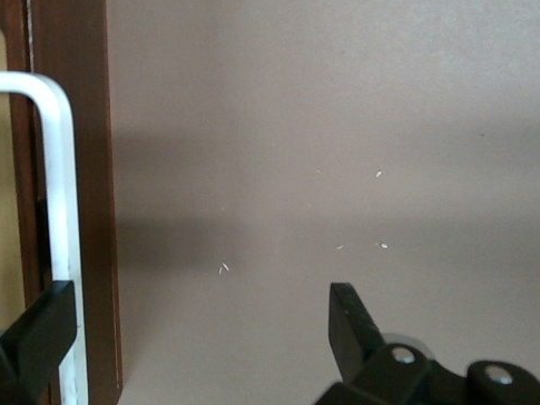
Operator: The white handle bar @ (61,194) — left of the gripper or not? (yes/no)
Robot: yes
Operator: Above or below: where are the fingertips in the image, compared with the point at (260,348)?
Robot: above
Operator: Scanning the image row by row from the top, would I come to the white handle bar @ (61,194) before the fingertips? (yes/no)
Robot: yes
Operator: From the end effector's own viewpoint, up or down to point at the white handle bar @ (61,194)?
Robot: up
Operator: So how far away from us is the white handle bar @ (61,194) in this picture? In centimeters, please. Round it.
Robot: 17cm
